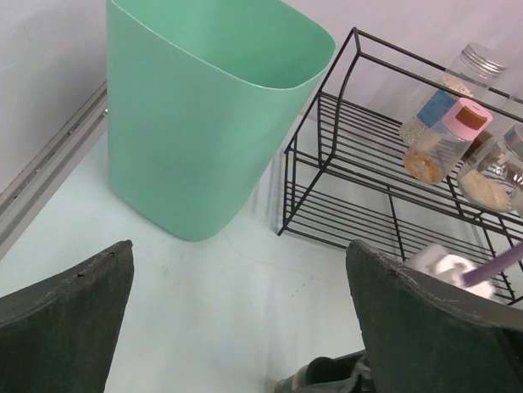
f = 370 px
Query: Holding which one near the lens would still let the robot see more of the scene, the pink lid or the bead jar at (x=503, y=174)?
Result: The pink lid.
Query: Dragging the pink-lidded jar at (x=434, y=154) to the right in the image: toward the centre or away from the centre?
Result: Away from the centre.
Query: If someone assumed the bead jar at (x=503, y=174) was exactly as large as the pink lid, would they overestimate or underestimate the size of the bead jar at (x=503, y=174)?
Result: Underestimate.
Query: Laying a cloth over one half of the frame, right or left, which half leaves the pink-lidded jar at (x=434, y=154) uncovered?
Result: Left.
